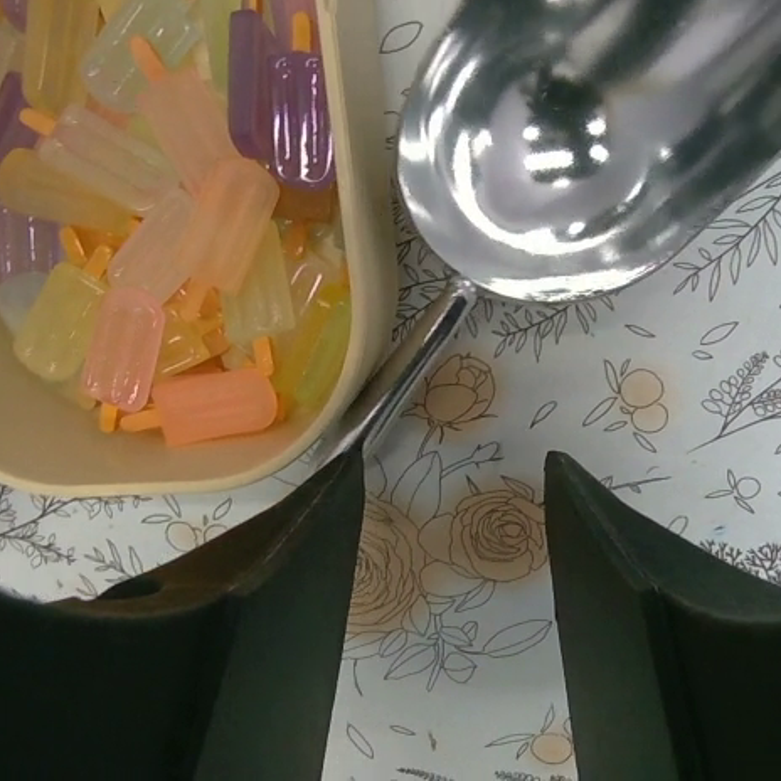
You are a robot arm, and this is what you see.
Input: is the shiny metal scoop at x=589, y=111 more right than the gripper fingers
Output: yes
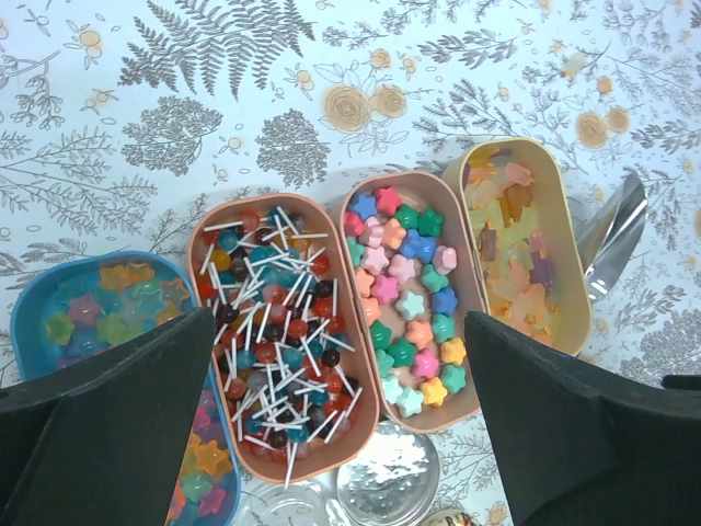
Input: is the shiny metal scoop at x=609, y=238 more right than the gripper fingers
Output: yes
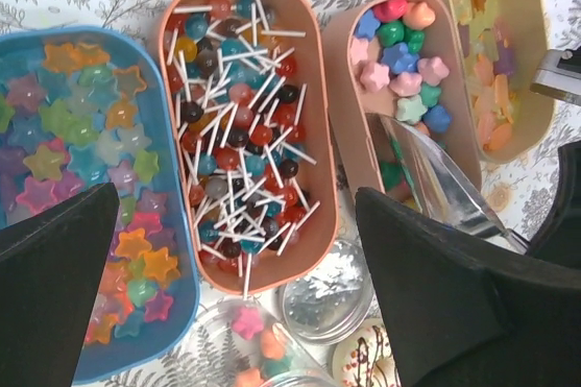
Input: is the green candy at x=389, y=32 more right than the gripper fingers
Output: yes
